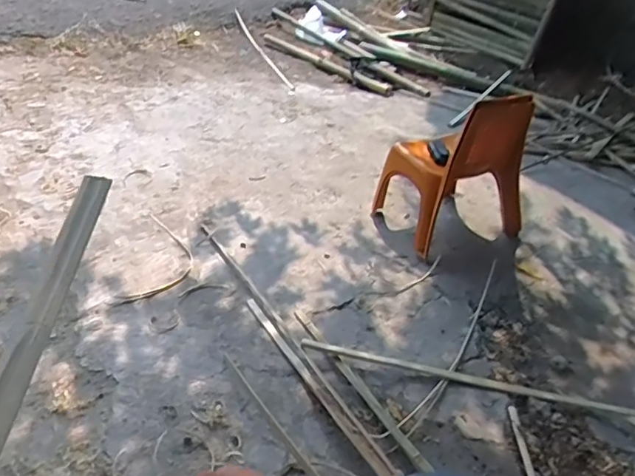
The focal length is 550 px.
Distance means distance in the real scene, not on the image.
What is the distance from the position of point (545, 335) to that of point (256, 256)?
797 mm

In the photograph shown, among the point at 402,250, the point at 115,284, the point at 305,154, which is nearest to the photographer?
the point at 115,284

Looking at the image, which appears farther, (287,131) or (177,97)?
(177,97)

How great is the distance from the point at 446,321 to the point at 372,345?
20.5cm

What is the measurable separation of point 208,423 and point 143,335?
280 millimetres

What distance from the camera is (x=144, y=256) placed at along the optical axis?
1448 mm

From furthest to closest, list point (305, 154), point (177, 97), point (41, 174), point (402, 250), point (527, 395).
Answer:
point (177, 97), point (305, 154), point (41, 174), point (402, 250), point (527, 395)

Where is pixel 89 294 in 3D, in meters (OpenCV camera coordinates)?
(-0.537, 0.133, 1.286)

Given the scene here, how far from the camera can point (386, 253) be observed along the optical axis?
160.2cm

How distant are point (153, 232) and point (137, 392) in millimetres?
593

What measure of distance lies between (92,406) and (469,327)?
0.858m

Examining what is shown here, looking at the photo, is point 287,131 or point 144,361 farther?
point 287,131

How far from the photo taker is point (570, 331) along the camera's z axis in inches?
57.87

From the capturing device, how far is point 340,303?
1.379 m

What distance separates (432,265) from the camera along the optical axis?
5.080 feet

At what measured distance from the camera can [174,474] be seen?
0.919 m

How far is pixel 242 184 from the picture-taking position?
1883 mm

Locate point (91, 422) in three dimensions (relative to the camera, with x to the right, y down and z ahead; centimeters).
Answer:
(-41.3, 33.7, 99.5)

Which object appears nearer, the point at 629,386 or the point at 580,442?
the point at 580,442

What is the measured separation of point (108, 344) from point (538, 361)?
1.002m

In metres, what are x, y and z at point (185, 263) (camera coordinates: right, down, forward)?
(-0.350, 0.067, 1.443)

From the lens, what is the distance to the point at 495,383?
120.7cm

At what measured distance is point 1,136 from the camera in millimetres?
2042
